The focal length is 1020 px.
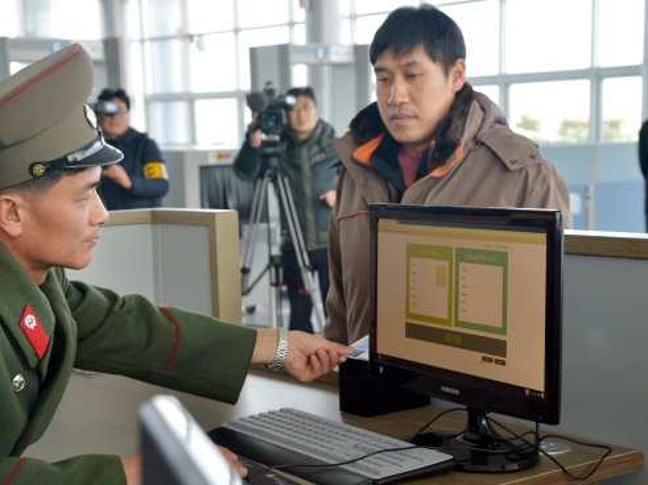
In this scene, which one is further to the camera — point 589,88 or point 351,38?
point 351,38

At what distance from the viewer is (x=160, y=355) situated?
160cm

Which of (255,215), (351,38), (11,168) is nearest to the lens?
(11,168)

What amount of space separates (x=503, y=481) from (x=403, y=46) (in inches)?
35.2

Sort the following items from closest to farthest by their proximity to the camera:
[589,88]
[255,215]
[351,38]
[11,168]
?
[11,168] < [255,215] < [589,88] < [351,38]

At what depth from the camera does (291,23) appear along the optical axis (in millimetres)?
10589

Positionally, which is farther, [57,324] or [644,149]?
[644,149]

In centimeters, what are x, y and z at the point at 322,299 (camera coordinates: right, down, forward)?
(-1, 28, 501)

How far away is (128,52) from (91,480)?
12.2 metres

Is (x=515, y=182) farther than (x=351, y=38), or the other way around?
(x=351, y=38)

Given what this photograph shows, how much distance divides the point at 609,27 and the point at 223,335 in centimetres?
683

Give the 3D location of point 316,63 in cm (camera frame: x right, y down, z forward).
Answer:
(-6, -126, 715)

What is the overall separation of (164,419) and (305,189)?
4.09 meters

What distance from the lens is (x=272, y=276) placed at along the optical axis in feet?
16.8

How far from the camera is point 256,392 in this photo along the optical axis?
6.01 ft

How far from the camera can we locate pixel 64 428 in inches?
65.8

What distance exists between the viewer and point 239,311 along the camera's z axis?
2.31 m

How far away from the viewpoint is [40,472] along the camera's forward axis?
1.12 m

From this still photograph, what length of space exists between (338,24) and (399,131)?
7.95 meters

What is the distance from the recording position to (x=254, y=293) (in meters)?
6.29

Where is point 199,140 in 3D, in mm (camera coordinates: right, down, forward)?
(-1475, -1216, 12071)

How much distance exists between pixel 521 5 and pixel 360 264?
22.8 ft

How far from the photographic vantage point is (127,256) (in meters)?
2.45
